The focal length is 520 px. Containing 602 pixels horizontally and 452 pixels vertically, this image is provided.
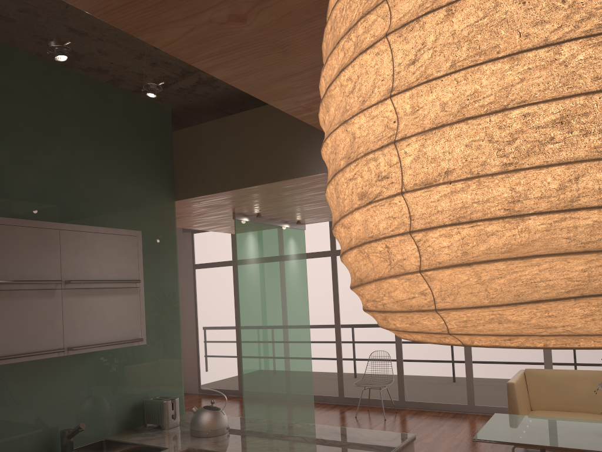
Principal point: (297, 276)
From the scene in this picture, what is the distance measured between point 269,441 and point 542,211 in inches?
124

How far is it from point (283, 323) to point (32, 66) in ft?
10.9

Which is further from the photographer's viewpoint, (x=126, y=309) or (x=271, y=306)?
(x=271, y=306)

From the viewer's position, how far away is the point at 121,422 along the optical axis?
12.0ft

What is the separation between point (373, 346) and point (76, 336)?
5720 millimetres

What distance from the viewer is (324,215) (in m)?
5.48

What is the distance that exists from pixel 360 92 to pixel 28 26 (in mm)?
3280

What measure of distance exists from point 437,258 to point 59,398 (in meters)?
3.43

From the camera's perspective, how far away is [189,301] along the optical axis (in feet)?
33.2

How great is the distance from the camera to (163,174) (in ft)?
13.7

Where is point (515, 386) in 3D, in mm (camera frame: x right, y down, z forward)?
(2232, 1127, 5299)

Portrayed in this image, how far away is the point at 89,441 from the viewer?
3.43m

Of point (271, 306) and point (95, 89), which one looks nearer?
point (95, 89)

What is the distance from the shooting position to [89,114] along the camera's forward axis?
359cm

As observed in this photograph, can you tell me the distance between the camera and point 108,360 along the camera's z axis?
3600 millimetres

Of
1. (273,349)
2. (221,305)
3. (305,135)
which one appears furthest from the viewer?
(221,305)

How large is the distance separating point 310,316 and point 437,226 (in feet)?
27.5

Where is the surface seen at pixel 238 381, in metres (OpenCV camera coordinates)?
(-1.06, 1.90, 9.45)

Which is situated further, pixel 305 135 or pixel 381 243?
pixel 305 135

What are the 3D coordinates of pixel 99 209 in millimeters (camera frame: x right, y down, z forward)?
(-1377, -468, 3617)

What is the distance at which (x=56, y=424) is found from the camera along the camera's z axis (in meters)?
3.24

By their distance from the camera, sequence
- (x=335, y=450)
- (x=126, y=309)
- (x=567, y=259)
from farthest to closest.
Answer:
(x=126, y=309) → (x=335, y=450) → (x=567, y=259)

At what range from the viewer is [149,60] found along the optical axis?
11.3ft
